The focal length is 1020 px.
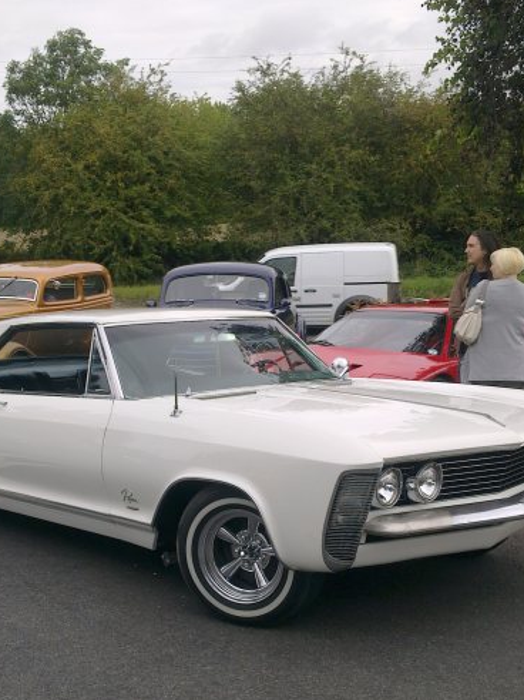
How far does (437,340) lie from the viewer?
372 inches

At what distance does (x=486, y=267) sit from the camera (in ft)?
23.7

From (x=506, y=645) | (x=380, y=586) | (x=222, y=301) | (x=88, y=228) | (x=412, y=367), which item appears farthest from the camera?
(x=88, y=228)

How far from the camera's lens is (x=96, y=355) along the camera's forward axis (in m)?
5.29

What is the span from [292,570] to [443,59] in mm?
11316

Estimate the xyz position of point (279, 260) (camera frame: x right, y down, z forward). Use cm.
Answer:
(37, -190, 2185)

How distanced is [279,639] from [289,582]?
0.24 meters

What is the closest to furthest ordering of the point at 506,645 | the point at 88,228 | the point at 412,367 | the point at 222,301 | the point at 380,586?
the point at 506,645 → the point at 380,586 → the point at 412,367 → the point at 222,301 → the point at 88,228

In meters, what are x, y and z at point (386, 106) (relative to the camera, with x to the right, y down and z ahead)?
(4.94, -9.67, 41.33)

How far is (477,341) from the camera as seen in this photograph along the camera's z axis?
22.3 feet

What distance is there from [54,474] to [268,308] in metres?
8.05

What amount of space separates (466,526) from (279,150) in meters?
37.2

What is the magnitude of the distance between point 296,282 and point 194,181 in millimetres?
22477

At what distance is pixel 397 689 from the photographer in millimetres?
3667

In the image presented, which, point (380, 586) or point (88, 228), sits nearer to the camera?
point (380, 586)

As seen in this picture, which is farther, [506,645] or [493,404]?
[493,404]

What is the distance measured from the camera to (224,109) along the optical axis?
64.0 m

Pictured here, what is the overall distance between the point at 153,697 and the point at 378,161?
38.9 m

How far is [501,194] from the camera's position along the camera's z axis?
14.7 meters

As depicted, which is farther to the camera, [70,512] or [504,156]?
[504,156]

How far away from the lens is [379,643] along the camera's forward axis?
13.5ft

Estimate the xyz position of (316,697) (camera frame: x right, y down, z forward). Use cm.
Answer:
(19, 123, 359)

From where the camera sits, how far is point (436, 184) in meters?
41.8
